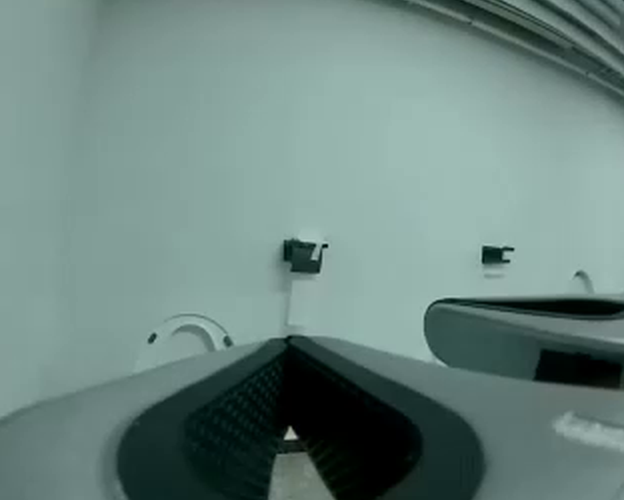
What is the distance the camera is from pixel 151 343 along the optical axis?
3.181 feet

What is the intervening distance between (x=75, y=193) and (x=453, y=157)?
192.0cm

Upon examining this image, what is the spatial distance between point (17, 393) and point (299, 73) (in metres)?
1.840

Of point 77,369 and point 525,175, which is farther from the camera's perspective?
point 525,175

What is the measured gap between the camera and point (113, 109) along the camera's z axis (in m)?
1.089

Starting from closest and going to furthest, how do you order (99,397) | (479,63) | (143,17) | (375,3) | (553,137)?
(99,397)
(143,17)
(375,3)
(479,63)
(553,137)

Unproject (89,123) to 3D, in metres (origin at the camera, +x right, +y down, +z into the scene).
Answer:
(-1.011, -0.552, 1.067)

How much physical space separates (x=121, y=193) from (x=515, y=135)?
7.419 ft

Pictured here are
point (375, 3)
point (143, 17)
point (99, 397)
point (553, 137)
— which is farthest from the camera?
point (553, 137)

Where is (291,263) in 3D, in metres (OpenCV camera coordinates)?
(-0.089, 0.057, 1.306)

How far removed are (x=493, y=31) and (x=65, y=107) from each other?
2453 mm

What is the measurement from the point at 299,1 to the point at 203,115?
81.7 centimetres

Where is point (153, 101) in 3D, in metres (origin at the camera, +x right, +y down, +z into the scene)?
(-0.714, -0.662, 1.134)

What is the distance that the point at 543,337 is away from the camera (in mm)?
94

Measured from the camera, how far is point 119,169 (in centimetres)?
113.5

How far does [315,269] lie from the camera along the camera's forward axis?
1316 mm

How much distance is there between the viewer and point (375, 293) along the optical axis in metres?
1.512

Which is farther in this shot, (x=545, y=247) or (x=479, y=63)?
(x=545, y=247)

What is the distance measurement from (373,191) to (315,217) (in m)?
0.321

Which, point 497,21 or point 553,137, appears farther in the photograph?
point 553,137

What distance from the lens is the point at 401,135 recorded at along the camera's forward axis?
57.56 inches

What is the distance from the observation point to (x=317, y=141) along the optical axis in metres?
1.352

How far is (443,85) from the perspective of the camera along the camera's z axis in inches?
59.13
